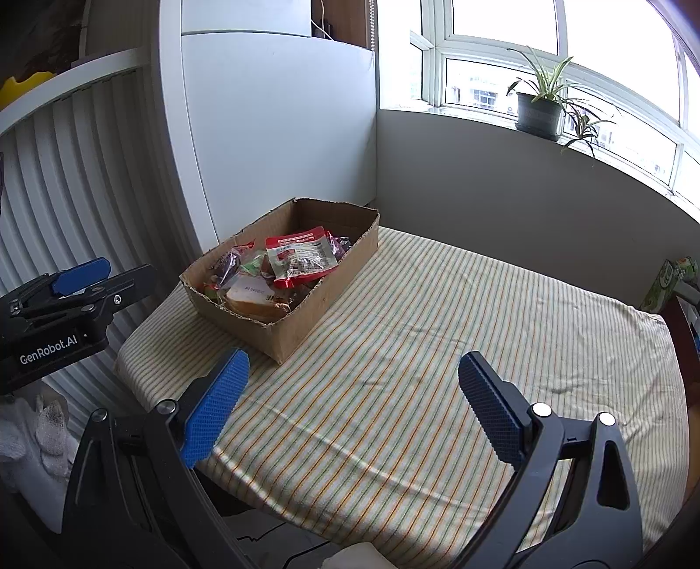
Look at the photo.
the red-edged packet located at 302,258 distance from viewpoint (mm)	295
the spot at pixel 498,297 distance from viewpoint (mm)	329
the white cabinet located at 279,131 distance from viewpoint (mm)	458
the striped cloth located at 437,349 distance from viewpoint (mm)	274
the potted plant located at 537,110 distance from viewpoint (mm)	492
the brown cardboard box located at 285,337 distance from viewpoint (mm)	247
